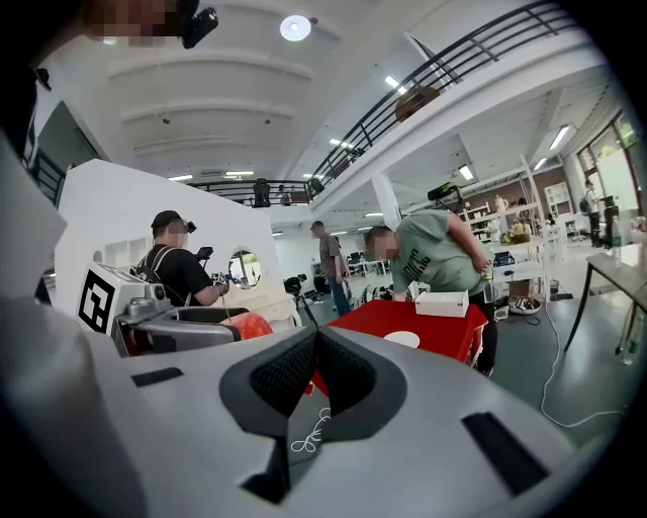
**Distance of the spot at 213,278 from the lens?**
89.3 centimeters.

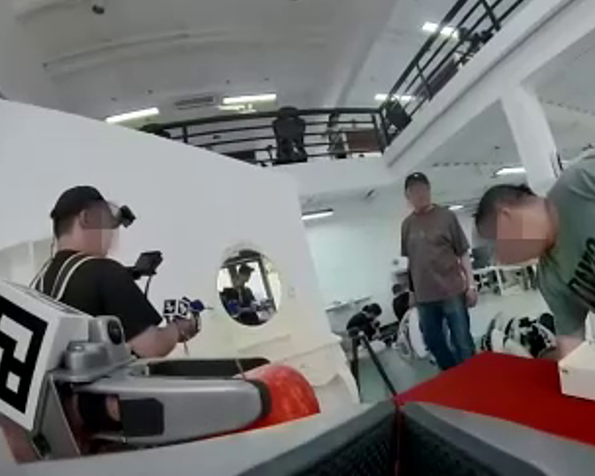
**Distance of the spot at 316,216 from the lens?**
482.6 centimeters.

